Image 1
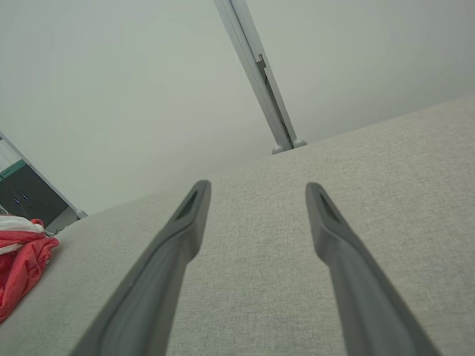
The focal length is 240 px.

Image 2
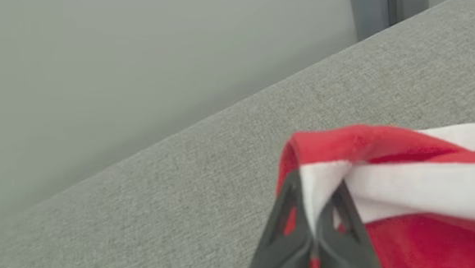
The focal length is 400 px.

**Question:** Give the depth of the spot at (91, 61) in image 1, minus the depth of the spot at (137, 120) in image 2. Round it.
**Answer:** 0.25 m

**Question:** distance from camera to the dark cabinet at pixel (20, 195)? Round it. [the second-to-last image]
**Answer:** ~1.69 m

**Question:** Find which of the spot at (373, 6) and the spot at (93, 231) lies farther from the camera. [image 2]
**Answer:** The spot at (373, 6)

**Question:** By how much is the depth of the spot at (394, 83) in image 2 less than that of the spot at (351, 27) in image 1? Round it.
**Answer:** 0.32 m

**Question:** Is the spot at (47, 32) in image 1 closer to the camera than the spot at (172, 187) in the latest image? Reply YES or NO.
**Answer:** NO

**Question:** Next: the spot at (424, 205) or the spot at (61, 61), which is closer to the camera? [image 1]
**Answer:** The spot at (424, 205)

